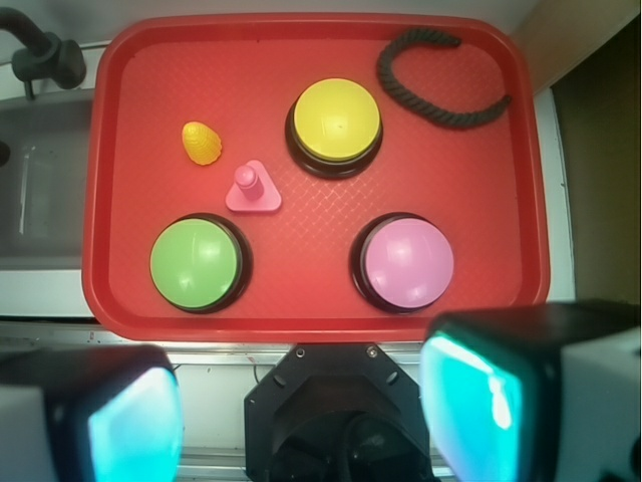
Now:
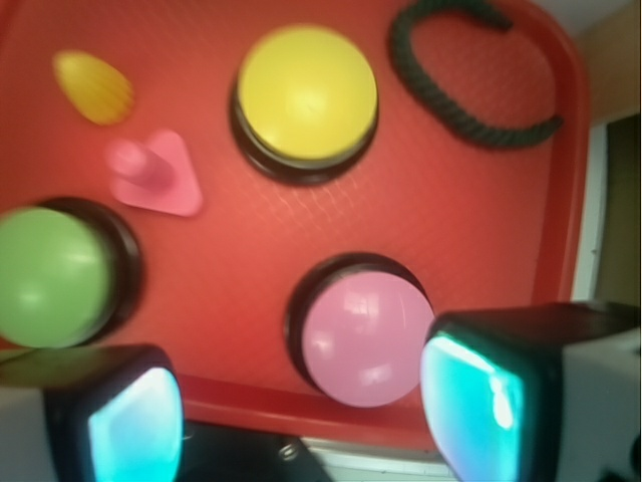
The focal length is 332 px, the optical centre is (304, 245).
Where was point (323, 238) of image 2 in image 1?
[363, 209]
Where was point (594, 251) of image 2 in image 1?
[563, 184]
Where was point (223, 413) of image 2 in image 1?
[321, 334]
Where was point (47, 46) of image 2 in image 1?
[156, 122]
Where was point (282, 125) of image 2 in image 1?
[325, 141]
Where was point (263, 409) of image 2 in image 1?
[347, 328]
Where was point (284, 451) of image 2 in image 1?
[369, 351]
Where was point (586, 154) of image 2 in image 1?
[534, 115]
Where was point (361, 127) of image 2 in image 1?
[373, 132]
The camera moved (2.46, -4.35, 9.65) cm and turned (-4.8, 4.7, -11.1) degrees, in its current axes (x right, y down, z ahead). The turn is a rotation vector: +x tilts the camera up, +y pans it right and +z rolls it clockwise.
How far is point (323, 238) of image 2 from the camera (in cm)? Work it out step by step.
Match in image 1: (363, 209)
Lens distortion: small
Without the rotation = (363, 209) rotated by (4.8, -4.7, 11.1) degrees = (344, 191)
Shift in y = 191 - 238 = -47 px
Pixels from centre = 191 - 245 = -54 px
Depth = (focal length * move down - pixels from centre * move ahead) / shift = (332 * (-4.35) - (-54) * 9.65) / (-47) = (-1444.2 - (-521.1)) / (-47) = -923.1 / (-47) = 19.6 cm
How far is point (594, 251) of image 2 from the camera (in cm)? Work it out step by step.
Match in image 1: (563, 184)
Lens distortion: too large to triangulate
Depth by eye ~ 22.3 cm
